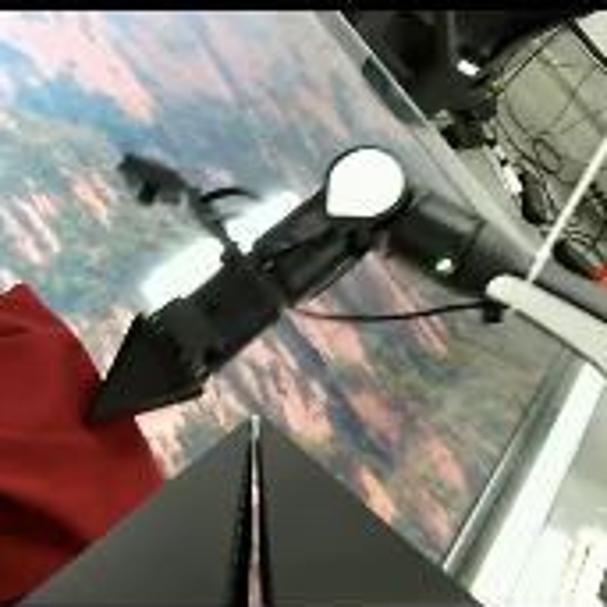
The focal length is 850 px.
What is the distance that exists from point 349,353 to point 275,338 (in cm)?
9.3

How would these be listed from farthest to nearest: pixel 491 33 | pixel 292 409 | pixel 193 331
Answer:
pixel 491 33
pixel 292 409
pixel 193 331

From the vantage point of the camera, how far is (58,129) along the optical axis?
28.62 inches

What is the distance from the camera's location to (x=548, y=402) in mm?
1038

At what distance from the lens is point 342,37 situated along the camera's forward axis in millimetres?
1172

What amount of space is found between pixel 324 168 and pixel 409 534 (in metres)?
0.42

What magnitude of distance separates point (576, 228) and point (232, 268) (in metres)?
2.95

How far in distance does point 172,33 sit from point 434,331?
42.8 cm

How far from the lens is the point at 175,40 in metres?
0.90

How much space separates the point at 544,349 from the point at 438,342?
213 millimetres

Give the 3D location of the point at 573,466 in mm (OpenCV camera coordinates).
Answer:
(309, 188, 996)

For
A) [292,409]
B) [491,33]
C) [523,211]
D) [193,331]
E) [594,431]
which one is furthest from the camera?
[523,211]

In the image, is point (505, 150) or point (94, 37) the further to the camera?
point (505, 150)

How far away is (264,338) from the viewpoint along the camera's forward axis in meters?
0.77

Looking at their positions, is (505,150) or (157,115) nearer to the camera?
(157,115)

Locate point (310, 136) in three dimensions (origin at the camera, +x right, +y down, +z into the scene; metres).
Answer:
(0.008, -0.193, 0.991)

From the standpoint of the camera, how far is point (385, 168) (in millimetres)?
575

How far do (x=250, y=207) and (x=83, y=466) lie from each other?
400mm

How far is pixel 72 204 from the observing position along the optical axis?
0.70 m

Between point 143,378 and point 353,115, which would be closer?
point 143,378

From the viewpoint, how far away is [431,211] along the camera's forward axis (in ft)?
1.87

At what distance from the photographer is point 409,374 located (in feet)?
2.89

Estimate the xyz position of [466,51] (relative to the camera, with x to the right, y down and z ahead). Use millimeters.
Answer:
(373, -578, 1994)
